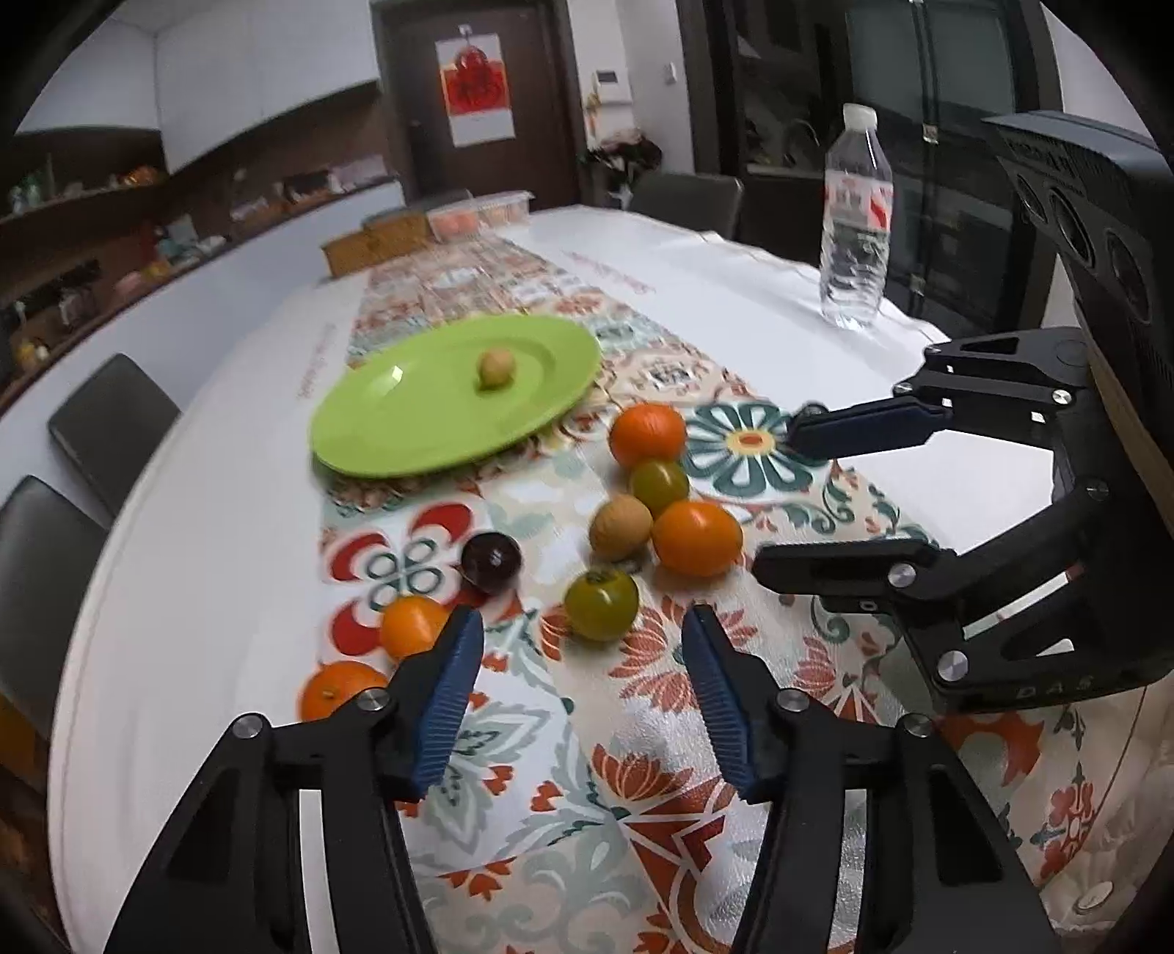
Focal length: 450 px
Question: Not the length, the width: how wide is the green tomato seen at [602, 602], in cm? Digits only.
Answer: 2.8

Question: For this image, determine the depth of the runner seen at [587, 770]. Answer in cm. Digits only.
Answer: 13.2

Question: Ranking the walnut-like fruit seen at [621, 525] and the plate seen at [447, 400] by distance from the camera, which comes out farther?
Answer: plate

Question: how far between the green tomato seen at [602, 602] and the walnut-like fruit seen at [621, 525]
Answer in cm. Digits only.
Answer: 3.9

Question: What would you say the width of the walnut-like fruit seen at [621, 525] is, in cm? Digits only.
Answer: 2.8

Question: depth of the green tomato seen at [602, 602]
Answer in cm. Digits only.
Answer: 15.6

